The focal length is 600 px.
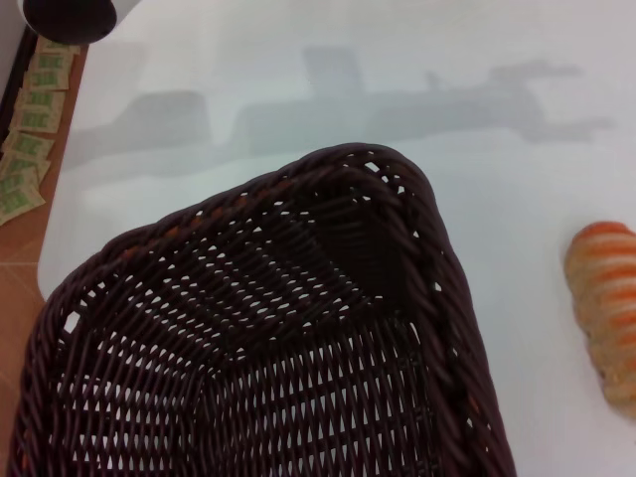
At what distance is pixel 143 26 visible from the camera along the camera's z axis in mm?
553

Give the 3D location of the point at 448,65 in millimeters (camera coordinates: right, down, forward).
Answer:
(114, -162, 559)

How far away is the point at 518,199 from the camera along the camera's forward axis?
474 millimetres

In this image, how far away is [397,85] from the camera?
0.538 m

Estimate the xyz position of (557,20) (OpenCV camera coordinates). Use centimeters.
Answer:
(23.5, -22.1, 61.2)

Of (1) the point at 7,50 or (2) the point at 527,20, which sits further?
(1) the point at 7,50

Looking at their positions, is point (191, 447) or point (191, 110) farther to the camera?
point (191, 110)

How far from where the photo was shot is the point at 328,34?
1.870 feet

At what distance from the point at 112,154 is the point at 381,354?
257 millimetres

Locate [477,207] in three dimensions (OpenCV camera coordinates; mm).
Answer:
(118, -25, 467)

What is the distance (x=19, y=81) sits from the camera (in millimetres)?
1532

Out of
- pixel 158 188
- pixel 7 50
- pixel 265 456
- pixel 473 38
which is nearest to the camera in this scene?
pixel 265 456

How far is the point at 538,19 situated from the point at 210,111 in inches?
13.70

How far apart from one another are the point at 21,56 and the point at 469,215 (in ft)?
4.790

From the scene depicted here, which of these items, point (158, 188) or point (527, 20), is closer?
point (158, 188)

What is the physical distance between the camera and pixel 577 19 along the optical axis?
0.615m

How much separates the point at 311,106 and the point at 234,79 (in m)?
0.073

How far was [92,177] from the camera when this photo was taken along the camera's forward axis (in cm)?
45.3

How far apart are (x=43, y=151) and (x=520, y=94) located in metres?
1.218

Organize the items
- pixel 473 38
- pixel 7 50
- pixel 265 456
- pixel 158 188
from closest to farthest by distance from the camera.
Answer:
pixel 265 456
pixel 158 188
pixel 473 38
pixel 7 50

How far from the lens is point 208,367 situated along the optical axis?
395 mm

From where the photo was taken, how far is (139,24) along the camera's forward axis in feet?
1.820

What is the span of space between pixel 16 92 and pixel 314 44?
4.049ft
